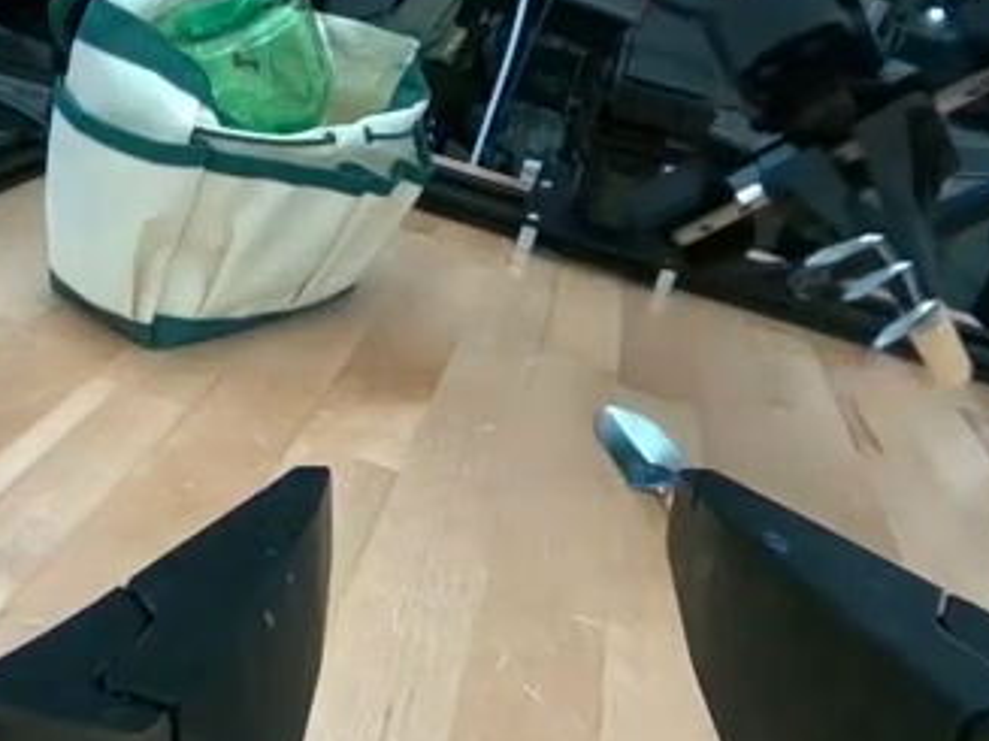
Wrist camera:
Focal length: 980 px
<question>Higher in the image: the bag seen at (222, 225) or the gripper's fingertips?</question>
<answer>the bag seen at (222, 225)</answer>
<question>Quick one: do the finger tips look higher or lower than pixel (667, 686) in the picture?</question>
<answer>higher</answer>
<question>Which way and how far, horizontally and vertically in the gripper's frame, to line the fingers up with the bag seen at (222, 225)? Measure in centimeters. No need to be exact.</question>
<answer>10 centimeters left, 5 centimeters down</answer>
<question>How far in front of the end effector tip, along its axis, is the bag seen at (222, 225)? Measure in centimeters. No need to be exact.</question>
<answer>approx. 34 centimeters</answer>
